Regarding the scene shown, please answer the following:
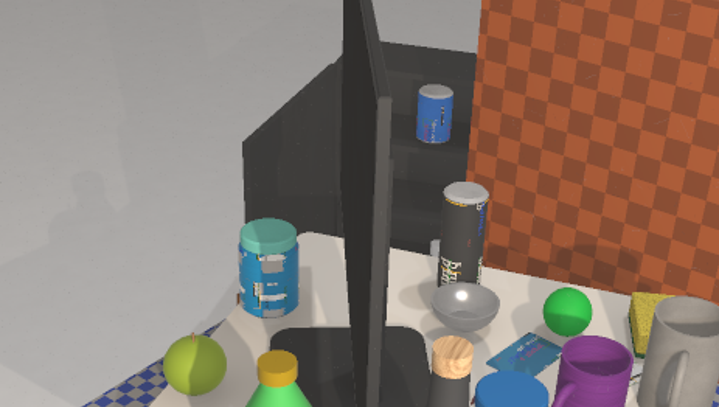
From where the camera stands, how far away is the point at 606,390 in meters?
0.936

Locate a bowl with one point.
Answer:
[465,306]

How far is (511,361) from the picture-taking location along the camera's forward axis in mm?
1106

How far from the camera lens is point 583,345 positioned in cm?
99.2

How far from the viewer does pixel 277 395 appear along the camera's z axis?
0.771 meters

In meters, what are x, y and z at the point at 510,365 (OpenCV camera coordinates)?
(0.165, 0.178, 1.099)

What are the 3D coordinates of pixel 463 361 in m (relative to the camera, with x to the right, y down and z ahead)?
(0.074, 0.113, 0.722)

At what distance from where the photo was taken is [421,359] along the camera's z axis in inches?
42.94

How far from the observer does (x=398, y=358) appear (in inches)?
43.01

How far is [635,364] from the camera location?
43.51 inches

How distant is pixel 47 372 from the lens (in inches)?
100.38
